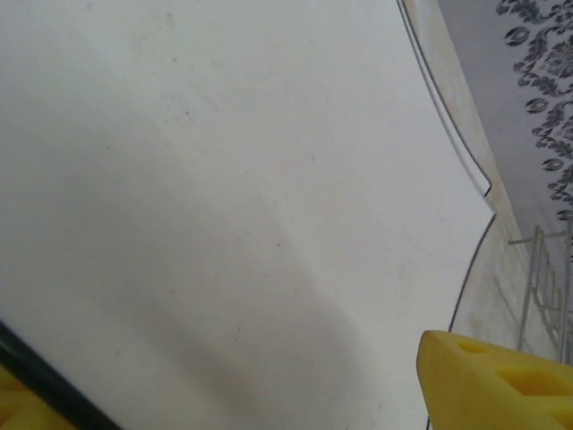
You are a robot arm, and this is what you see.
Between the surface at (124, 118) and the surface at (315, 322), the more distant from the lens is the surface at (315, 322).
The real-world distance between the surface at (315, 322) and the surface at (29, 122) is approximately 0.129 metres.
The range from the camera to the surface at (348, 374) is 0.172 metres.
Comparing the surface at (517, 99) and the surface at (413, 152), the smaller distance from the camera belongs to the surface at (413, 152).
